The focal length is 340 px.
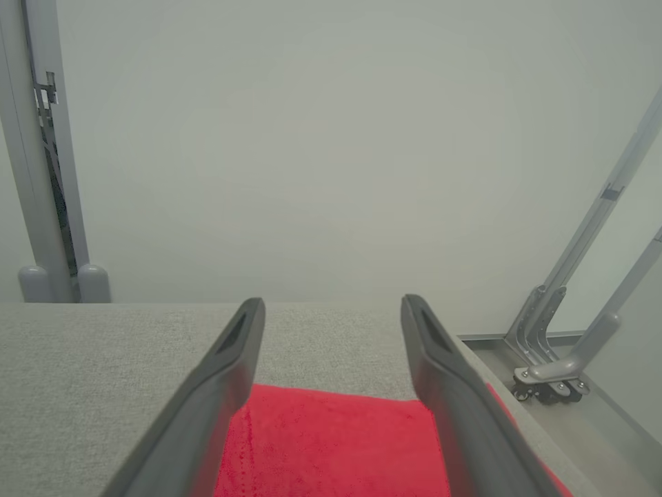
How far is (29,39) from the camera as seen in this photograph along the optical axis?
1.252 ft

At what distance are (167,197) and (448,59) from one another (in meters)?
0.445

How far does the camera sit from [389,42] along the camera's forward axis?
46.7cm

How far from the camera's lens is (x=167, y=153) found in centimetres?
47.4

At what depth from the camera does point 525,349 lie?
0.823 metres

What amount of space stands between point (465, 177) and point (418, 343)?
0.565 meters

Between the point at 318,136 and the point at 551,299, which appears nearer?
the point at 318,136

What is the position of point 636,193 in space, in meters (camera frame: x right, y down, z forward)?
(0.615, -0.111, 0.683)

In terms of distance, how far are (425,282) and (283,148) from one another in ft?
1.272

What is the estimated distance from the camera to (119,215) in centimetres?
50.0

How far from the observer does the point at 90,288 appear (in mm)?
523

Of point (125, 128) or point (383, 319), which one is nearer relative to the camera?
point (383, 319)

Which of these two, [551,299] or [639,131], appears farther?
[551,299]

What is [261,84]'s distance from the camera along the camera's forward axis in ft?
1.508

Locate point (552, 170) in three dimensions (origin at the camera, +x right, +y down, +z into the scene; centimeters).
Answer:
(39.8, -13.9, 62.2)

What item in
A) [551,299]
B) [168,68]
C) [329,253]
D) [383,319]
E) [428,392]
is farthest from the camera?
[551,299]

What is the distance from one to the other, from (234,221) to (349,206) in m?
0.188

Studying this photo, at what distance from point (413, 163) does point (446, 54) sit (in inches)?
6.02

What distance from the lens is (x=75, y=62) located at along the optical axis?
406 mm

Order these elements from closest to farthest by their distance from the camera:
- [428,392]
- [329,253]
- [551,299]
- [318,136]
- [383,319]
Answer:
[428,392], [383,319], [318,136], [329,253], [551,299]

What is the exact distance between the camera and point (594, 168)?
64.0cm

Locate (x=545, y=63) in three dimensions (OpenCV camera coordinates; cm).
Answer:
(32.1, -27.6, 52.4)

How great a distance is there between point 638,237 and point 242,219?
80.4 centimetres
